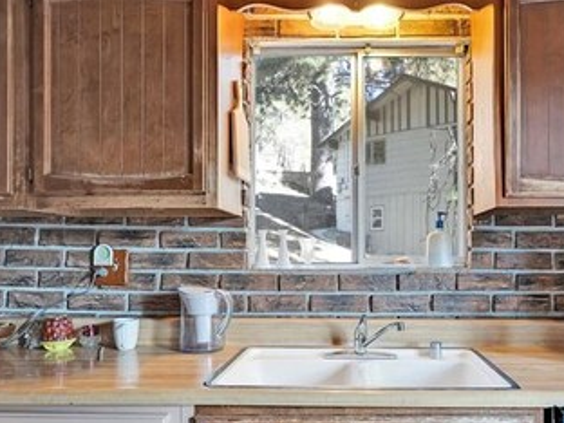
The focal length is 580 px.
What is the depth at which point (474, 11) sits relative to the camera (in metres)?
1.81

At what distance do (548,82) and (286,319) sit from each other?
1119 mm

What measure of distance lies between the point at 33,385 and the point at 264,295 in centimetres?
78

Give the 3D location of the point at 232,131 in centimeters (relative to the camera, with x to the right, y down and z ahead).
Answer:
(-14, -24, 185)

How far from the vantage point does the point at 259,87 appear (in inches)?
85.4

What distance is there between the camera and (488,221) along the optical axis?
76.4 inches

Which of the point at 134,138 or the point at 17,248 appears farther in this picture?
the point at 17,248

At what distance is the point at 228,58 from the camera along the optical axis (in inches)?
74.4

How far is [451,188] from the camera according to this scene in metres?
2.03

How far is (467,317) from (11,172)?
150 cm

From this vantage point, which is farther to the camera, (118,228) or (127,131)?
(118,228)

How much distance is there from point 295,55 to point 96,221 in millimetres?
917

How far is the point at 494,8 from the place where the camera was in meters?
1.69

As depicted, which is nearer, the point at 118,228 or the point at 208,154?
the point at 208,154

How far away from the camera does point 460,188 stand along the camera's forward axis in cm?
201

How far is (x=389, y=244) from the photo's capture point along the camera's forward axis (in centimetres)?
205

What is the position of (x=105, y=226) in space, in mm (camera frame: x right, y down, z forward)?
(-606, 60, 2135)

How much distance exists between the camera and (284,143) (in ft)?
7.02

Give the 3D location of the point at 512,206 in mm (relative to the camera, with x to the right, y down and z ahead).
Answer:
(676, -14, 1637)

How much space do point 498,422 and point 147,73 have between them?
1.36 metres

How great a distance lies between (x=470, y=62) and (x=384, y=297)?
0.87m
